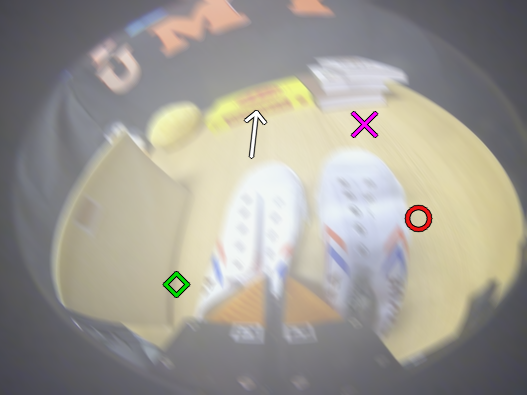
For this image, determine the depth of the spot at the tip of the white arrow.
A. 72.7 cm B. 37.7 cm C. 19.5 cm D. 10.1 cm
B
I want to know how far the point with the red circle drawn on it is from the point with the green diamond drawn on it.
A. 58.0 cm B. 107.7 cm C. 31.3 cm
C
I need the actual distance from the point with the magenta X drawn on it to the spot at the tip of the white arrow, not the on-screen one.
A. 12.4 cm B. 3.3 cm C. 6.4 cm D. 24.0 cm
D
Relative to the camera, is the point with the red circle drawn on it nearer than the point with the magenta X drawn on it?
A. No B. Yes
B
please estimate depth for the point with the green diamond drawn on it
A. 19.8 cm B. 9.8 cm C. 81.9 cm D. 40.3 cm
A
